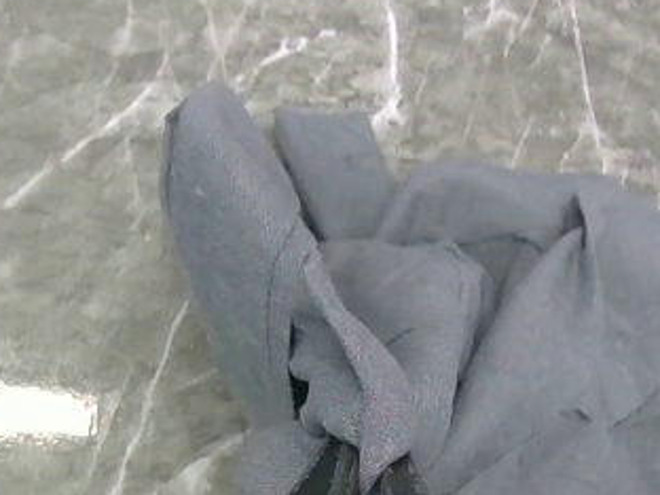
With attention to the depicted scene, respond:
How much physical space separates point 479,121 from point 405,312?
0.149 metres

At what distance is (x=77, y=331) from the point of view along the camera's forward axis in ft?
1.098

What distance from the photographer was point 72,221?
0.347 m

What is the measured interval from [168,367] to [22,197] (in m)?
0.088

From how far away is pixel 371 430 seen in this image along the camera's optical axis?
0.448 feet

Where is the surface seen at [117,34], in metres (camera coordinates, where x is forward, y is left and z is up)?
(0.377, 0.090, 0.090)

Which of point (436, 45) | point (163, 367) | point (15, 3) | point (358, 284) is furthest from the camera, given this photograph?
point (436, 45)

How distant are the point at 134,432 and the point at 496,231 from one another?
174mm

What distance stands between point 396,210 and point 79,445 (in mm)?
158

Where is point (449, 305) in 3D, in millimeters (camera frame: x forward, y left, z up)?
(318, -46, -23)

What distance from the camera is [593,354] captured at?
0.352 metres

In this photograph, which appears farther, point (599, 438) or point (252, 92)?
point (252, 92)

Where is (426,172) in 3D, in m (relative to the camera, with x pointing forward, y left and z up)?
(0.372, -0.043, 0.033)

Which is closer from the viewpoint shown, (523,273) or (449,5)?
(523,273)

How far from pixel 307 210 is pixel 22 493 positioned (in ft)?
0.511

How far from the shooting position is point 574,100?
438 millimetres

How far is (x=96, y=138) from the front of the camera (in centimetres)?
36.1

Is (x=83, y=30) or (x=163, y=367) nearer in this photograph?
(x=163, y=367)

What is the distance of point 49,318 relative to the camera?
0.333m

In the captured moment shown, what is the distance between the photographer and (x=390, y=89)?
0.408 metres

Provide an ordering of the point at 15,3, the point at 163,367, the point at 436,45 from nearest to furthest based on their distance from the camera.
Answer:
the point at 163,367, the point at 15,3, the point at 436,45

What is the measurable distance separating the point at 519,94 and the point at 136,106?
0.189m

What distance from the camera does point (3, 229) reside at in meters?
0.339
